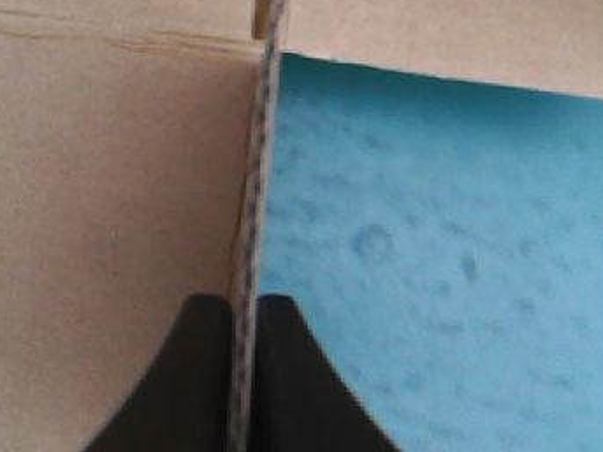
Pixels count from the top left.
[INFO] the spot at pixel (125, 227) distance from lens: 19cm
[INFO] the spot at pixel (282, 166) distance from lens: 20cm
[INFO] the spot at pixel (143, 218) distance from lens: 20cm
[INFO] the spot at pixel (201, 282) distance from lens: 20cm
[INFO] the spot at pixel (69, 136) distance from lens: 19cm
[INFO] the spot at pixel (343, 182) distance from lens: 21cm
